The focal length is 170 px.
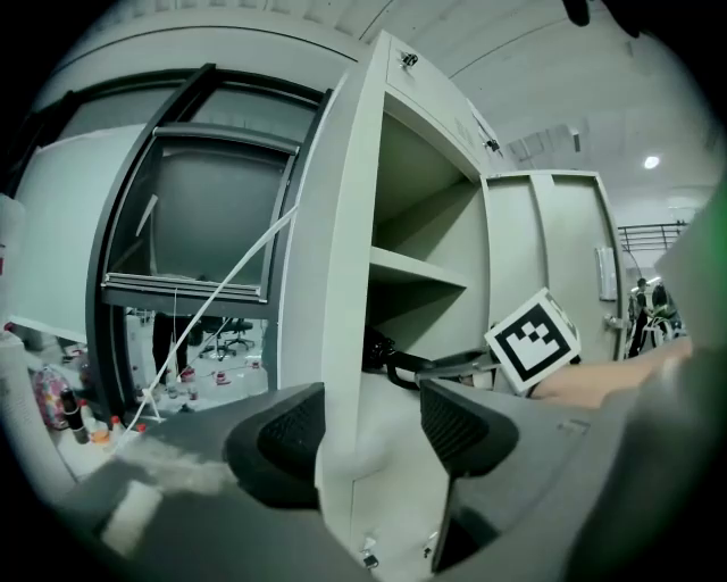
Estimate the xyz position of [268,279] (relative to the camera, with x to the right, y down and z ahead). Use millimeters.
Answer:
(-418, -60, 673)

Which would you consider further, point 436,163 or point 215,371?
point 215,371

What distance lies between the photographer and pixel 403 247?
485 millimetres

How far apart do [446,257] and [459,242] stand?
0.138ft

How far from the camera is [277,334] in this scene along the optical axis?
656 millimetres

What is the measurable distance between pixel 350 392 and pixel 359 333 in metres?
0.044

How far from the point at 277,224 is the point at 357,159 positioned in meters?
0.418

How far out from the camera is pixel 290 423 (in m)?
0.056

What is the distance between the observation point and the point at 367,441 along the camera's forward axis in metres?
0.147

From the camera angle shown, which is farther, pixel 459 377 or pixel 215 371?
pixel 215 371

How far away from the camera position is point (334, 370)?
107 millimetres

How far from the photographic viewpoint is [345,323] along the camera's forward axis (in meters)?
0.112

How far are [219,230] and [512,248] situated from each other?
104.5cm

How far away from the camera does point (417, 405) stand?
0.231 m

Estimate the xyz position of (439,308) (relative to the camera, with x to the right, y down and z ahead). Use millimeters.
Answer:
(161, 35, 362)

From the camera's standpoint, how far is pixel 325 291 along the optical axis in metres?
0.110

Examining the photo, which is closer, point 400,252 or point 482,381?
point 482,381

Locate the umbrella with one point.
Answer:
[385,354]
